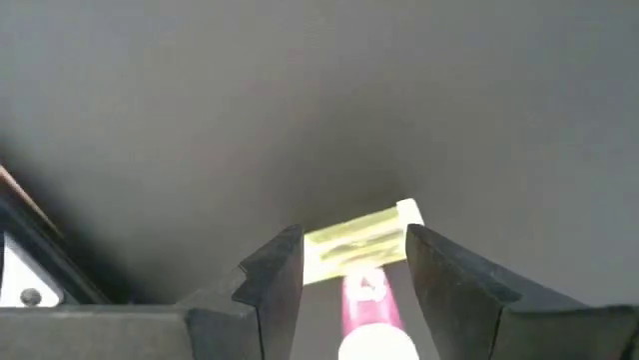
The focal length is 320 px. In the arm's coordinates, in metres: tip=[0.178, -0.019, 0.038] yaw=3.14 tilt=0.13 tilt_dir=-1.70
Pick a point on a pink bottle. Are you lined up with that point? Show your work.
Pink bottle: pixel (364, 299)
Going straight down, the gripper lands at: (341, 198)
Gap right in the image ≈ 0.007 m
Gap up in the image ≈ -0.028 m
Image right, in the arm's axes = (cos(yaw), sin(yaw)) = (cos(3.14), sin(3.14)) = (-1.000, 0.002)
Image up, in the arm's axes = (-sin(yaw), cos(yaw)) = (-0.002, -1.000)
Move = gap right · image right + gap up · image up = 0.007 · (-1.000, 0.002) + (-0.028) · (-0.002, -1.000) = (-0.007, 0.028) m
Goal = tip + move = (0.178, -0.019) + (-0.007, 0.028) = (0.171, 0.009) m
Length of the move = √((-0.007)² + 0.028²) = 0.029 m
Lined up (within 0.02 m)? 0.029 ≥ 0.02, so no
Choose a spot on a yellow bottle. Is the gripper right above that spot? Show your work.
Yellow bottle: pixel (361, 238)
Going straight down, the gripper lands at: (341, 198)
Gap right in the image ≈ 0.008 m
Gap up in the image ≈ -0.012 m
Image right, in the arm's axes = (cos(yaw), sin(yaw)) = (cos(3.14), sin(3.14)) = (-1.000, 0.002)
Image up, in the arm's axes = (-sin(yaw), cos(yaw)) = (-0.002, -1.000)
Move = gap right · image right + gap up · image up = 0.008 · (-1.000, 0.002) + (-0.012) · (-0.002, -1.000) = (-0.008, 0.012) m
Goal = tip + move = (0.178, -0.019) + (-0.008, 0.012) = (0.170, -0.007) m
Length of the move = √((-0.008)² + 0.012²) = 0.014 m
Lined up (within 0.02 m)? 0.014 < 0.02, so yes
